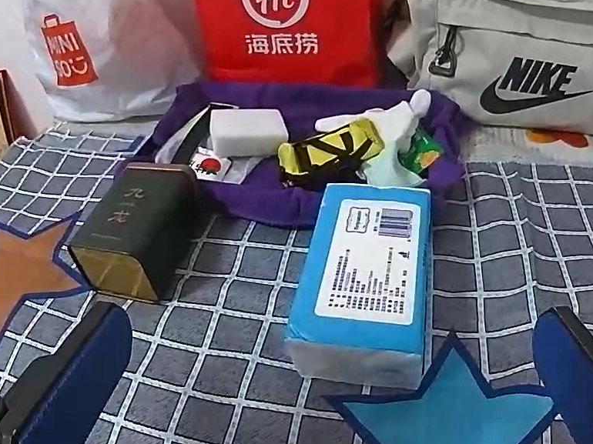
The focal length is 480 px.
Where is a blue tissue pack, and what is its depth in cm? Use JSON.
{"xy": [360, 308], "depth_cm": 30.2}
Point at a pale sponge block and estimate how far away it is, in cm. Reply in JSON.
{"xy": [239, 131], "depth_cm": 50.9}
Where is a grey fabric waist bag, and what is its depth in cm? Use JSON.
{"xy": [522, 48], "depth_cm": 51.1}
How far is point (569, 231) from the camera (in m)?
0.421
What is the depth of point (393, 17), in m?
0.618
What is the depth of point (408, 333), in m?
0.286
